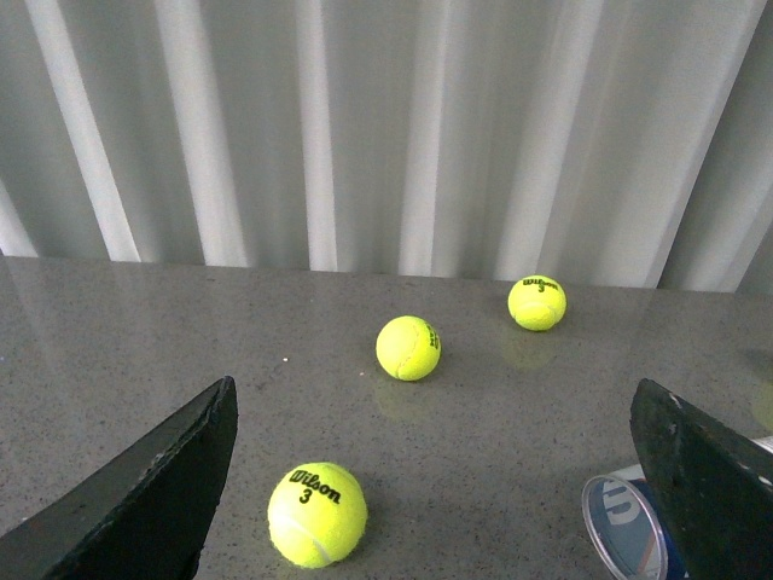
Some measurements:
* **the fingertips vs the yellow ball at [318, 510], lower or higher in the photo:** Higher.
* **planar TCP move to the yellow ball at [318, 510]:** Left by 53 mm, down by 208 mm.
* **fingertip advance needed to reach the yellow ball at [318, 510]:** 125 mm.
